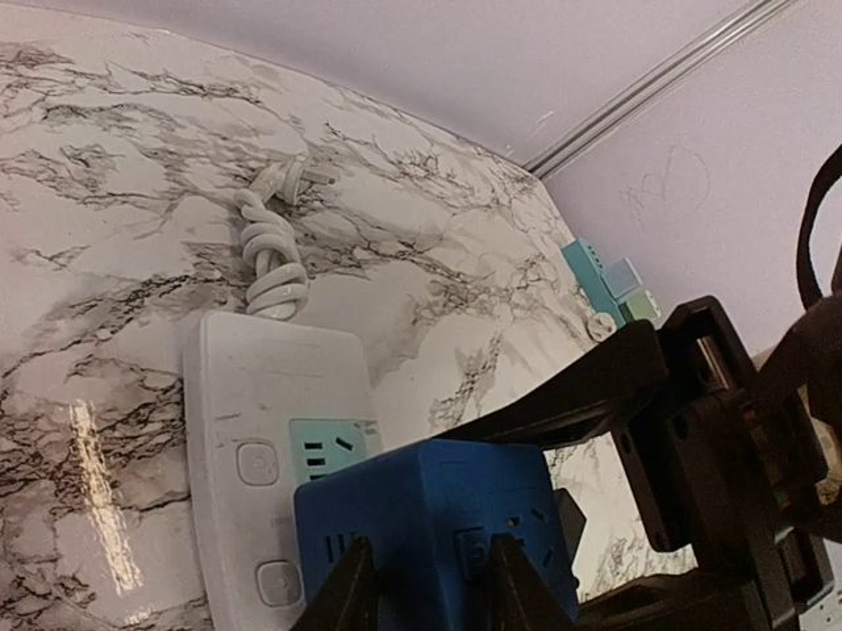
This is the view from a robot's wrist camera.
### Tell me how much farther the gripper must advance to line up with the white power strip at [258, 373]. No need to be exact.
For the fingertips to be even with the white power strip at [258, 373], the arm must advance 7 cm.

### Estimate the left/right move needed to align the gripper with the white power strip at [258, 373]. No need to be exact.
The arm's lateral step to align the jaws with the white power strip at [258, 373] is 7 cm left.

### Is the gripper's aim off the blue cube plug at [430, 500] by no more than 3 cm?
Yes.

